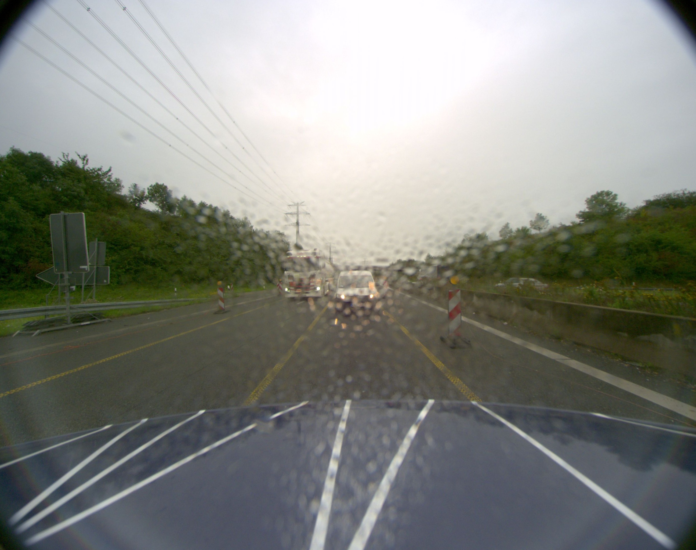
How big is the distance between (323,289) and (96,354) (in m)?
11.7

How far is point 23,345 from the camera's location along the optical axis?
266 inches

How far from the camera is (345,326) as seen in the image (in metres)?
8.05

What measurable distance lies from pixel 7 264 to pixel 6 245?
1.56 metres

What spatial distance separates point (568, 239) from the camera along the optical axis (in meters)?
42.3

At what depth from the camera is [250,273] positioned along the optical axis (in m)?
39.8

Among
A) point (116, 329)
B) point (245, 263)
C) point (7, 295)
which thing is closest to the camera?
point (116, 329)

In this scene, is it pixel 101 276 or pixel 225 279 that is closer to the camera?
pixel 101 276

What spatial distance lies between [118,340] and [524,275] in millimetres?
59515

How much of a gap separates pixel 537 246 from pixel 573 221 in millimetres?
9207

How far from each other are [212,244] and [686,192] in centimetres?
9774

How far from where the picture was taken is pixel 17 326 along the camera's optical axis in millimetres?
8396

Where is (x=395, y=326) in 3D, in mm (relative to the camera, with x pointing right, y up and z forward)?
(1510, -1584, 8006)

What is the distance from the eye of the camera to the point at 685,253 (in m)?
34.9

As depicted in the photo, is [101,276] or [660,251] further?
[660,251]

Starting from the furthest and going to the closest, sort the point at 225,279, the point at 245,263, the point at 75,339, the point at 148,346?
the point at 245,263
the point at 225,279
the point at 75,339
the point at 148,346

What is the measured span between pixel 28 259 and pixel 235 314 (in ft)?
76.4

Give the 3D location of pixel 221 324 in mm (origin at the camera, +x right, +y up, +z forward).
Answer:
(-4805, -1741, 9222)

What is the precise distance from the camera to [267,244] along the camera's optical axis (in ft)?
182

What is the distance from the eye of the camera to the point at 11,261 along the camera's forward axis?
19.1 metres

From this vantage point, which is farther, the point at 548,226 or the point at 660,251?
the point at 548,226

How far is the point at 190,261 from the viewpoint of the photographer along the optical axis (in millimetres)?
30547

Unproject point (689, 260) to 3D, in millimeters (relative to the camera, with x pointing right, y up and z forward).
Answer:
(47729, 2477, 34331)
